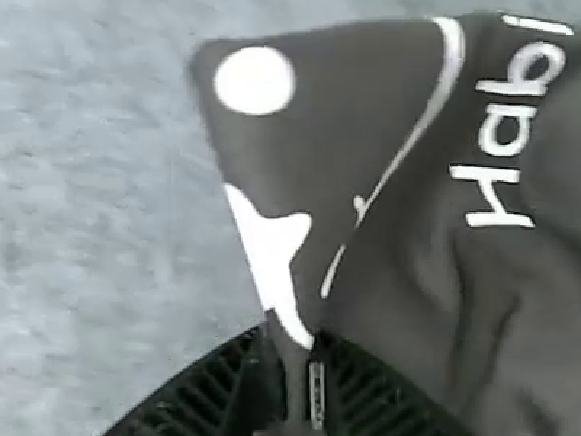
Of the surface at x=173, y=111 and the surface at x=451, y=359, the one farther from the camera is the surface at x=173, y=111.
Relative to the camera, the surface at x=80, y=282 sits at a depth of 0.22 m.
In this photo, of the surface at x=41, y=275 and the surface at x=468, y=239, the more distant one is the surface at x=41, y=275.
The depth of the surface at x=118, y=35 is 0.22 m.
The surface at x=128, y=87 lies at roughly 0.22 m from the camera.
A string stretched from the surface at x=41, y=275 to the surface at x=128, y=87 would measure 0.07 m.
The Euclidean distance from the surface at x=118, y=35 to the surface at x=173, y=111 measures 0.03 m.
